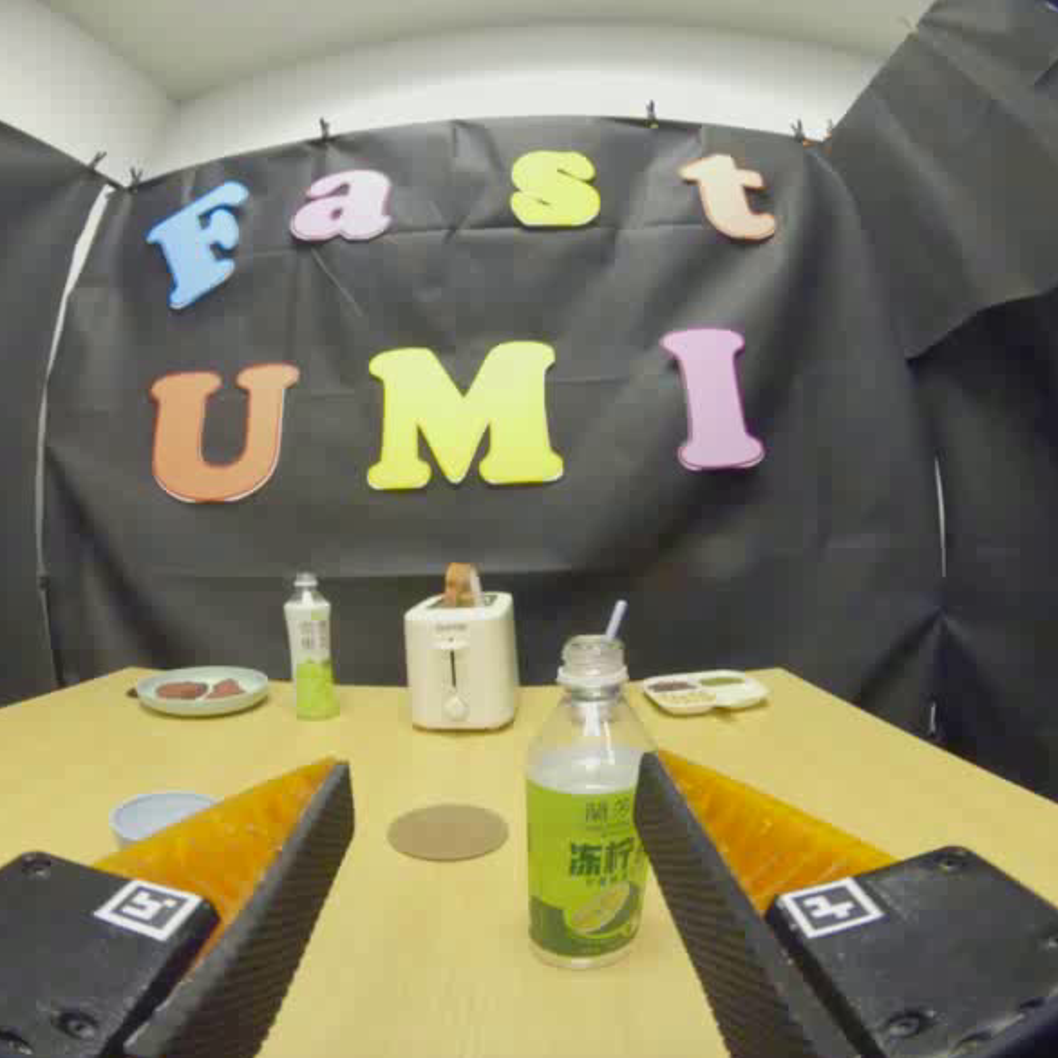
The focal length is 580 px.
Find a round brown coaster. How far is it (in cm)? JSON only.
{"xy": [445, 834], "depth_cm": 40.2}
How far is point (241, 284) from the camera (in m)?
1.023
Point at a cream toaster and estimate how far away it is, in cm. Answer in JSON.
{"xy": [462, 659], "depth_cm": 66.9}
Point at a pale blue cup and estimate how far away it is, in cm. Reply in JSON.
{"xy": [158, 814], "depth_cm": 25.4}
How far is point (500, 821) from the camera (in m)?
0.428
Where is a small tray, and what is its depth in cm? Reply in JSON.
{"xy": [704, 693], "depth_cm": 72.8}
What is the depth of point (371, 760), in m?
0.575
